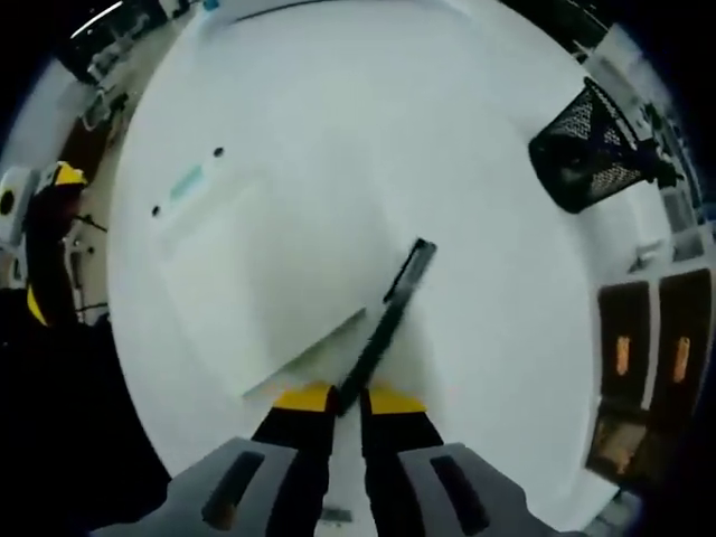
depth from camera for pixel [186, 387]
In centimetres, please. Answer: 12.1 centimetres.
depth from camera for pixel [387, 342]
In centimetres, please. Answer: 12.2 centimetres.
depth from camera for pixel [293, 321]
In centimetres, please. Answer: 11.2 centimetres.
depth from camera for pixel [454, 166]
In centimetres, please. Answer: 13.8 centimetres.
depth from camera for pixel [261, 274]
In centimetres, please. Answer: 11.4 centimetres.
depth from camera for pixel [179, 130]
In centimetres, please. Answer: 14.6 centimetres.
Pixel [229, 383] — depth, in centimetres? Answer: 10.7 centimetres.
Tell me how far it is between pixel [229, 383] and pixel [186, 387]. In centimetres, please. Answer: 5.3 centimetres.
